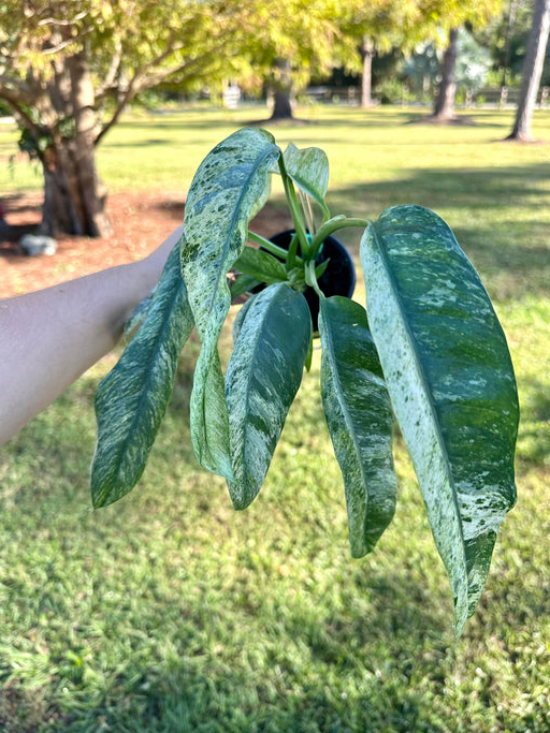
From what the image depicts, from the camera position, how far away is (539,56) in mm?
9513

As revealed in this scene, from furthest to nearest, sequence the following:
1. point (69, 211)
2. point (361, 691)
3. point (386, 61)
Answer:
point (386, 61)
point (69, 211)
point (361, 691)

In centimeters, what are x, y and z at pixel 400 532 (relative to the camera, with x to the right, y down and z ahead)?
(39, 51, 183)

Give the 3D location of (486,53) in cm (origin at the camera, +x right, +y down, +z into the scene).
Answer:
(824, -1225, 2299)

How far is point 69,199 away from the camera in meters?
4.73

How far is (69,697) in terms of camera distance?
54.6 inches

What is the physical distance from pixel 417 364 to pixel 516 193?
655 centimetres

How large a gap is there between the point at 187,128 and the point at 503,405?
15.1m

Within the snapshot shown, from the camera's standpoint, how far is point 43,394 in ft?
3.52

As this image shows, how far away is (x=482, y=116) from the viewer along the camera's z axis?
1729 centimetres

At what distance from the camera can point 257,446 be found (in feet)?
2.15

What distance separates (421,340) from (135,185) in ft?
21.8

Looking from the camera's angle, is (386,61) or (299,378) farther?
(386,61)

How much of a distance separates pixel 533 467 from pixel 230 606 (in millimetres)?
1194

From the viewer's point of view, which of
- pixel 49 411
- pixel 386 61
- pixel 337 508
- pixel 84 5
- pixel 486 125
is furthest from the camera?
pixel 386 61

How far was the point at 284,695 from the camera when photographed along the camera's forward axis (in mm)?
1380

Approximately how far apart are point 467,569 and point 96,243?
460 cm

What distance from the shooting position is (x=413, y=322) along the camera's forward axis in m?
0.53

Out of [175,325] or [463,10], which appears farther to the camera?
[463,10]

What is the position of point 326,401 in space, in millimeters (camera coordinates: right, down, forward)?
(57, 39, 660)

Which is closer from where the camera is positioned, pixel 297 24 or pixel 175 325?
pixel 175 325

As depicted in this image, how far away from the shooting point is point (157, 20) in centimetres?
380

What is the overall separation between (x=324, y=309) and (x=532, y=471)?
5.50ft
